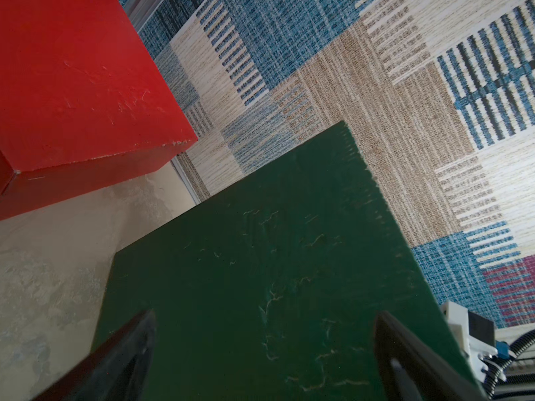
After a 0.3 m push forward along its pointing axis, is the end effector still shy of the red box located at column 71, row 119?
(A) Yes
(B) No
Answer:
(B)
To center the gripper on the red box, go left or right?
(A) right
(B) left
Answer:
(B)
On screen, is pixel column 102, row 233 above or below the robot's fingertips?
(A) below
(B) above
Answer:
(B)
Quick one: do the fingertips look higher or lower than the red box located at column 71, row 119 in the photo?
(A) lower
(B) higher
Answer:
(A)
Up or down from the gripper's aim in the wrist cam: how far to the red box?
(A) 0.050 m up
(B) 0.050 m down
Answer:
(A)
